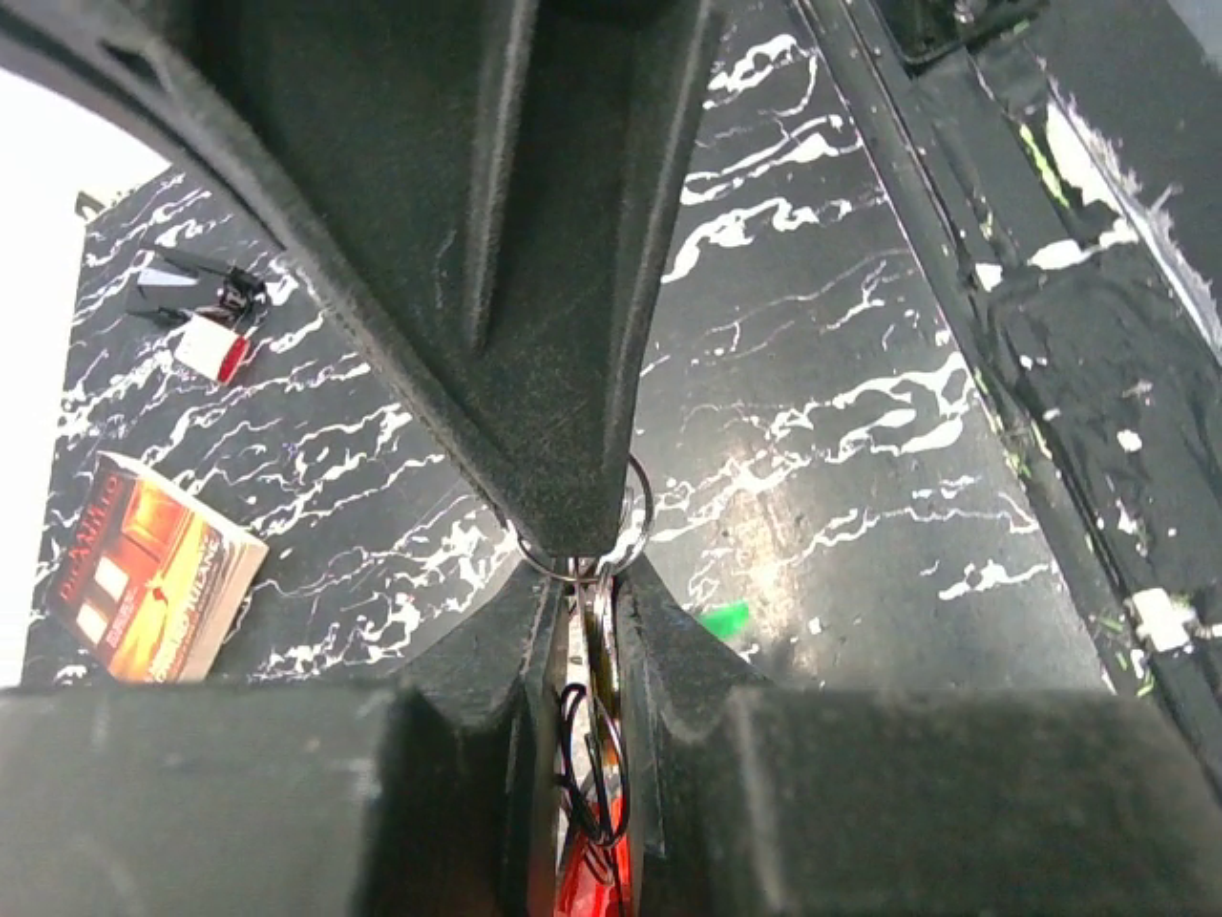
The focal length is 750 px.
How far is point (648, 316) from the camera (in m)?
0.105
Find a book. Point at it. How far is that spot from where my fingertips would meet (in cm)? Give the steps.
Where the fingertips would meet: at (588, 559), depth ≈ 14.9 cm
Book: at (149, 581), depth ≈ 51.5 cm
Ahead = object depth - fingertip depth = 51.5 - 14.9 = 36.6 cm
Right of the fingertips ≈ -30.8 cm
Down from the fingertips ≈ 6.3 cm
Total distance = √(ahead² + right² + down²) = √(36.6² + (-30.8)² + 6.3²) = 48.2 cm
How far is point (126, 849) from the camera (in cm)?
2.9
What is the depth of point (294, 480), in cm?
50.5
